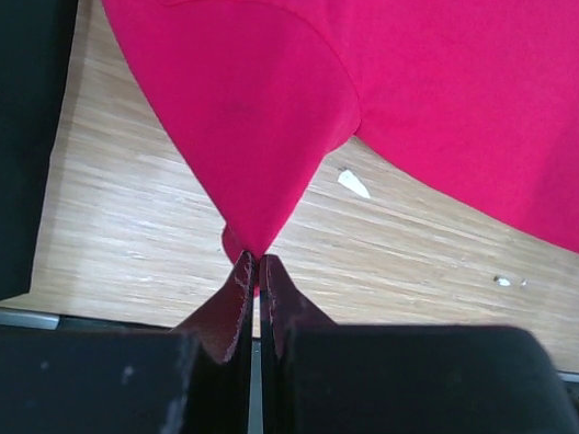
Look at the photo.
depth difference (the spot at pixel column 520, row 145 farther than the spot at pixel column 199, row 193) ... 9.0 cm
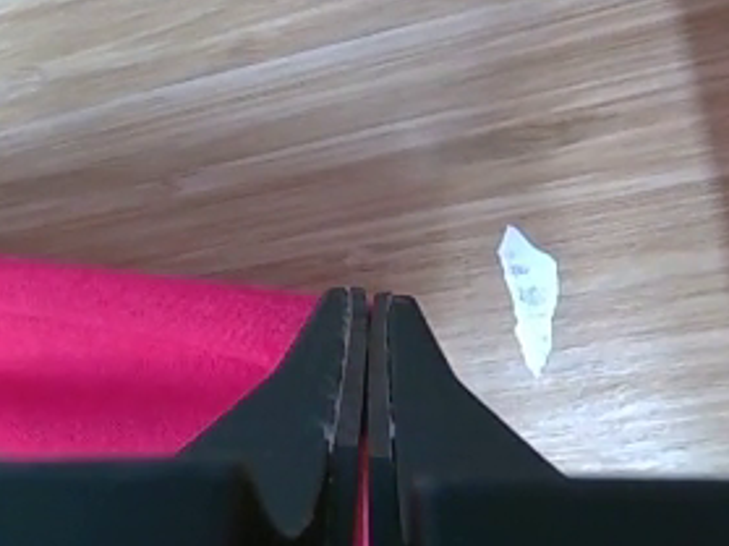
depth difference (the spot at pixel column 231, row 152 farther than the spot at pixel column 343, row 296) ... 6.7 cm
